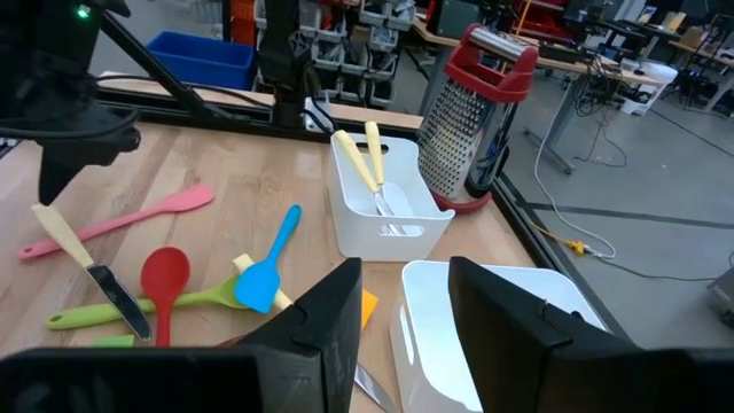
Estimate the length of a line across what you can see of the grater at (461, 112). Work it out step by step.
Real size ≈ 10.6 cm
Opposite edges: (436, 99), (498, 132)
Size in the image = √((498 - 436)² + (132 - 99)²) = 70 px
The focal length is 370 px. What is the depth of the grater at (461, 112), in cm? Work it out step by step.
Distance from the camera = focal length · real size / size in the image = 370 · 10.6 / 70 = 56.0 cm
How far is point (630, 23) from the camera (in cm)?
446.9
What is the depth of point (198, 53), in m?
2.33
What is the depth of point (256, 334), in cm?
6.3
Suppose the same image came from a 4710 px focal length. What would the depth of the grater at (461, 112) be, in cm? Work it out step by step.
Distance from the camera = focal length · real size / size in the image = 4710 · 10.6 / 70 = 713.2 cm
